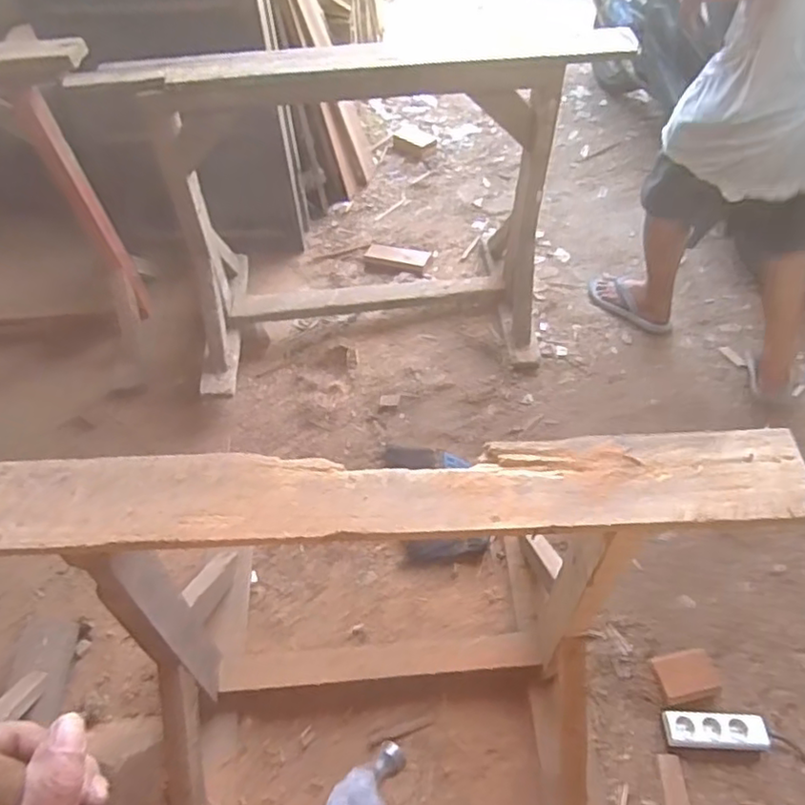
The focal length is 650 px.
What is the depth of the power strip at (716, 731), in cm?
126.9
